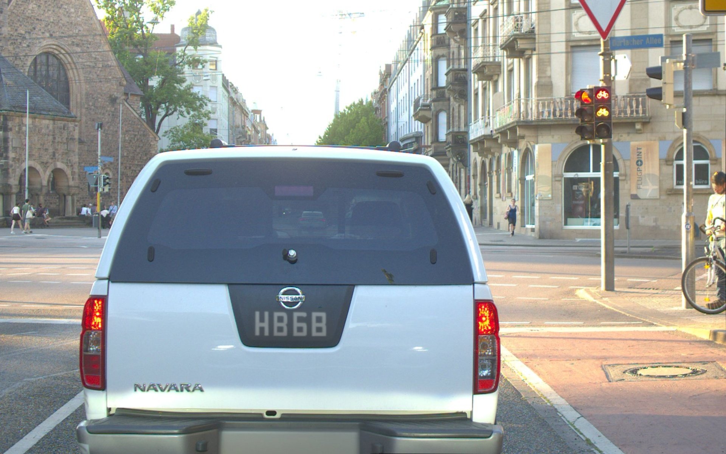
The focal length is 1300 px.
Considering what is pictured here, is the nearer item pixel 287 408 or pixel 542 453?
pixel 287 408

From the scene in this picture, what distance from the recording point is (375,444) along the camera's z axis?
17.2 feet

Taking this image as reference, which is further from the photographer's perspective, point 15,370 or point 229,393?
point 15,370

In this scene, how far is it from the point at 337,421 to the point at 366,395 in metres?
0.19

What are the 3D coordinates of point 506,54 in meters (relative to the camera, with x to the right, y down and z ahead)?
(7.05, -8.04, 62.52)

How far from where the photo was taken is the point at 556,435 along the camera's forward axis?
28.2ft

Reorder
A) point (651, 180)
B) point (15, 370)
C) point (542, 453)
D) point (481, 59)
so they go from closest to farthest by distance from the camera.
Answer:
point (542, 453) < point (15, 370) < point (651, 180) < point (481, 59)

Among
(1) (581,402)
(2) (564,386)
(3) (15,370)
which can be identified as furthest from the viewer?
(3) (15,370)

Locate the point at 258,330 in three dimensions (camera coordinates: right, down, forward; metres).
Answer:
(-0.41, 0.43, 5.22)

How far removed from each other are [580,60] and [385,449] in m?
47.5

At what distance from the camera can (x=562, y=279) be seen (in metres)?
23.2

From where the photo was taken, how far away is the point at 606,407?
9.51m

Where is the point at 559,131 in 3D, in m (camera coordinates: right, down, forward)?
(7.90, -3.61, 51.55)

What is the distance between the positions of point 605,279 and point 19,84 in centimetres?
6020

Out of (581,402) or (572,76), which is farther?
(572,76)

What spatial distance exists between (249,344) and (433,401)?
2.57 feet

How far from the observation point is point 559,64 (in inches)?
2029

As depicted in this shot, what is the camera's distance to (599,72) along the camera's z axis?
168 ft

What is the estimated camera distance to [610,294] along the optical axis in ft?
63.5

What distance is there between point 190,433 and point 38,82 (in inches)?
3027

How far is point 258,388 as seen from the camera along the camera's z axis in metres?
5.23

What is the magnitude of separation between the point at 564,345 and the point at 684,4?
3906 cm

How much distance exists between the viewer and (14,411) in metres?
9.08
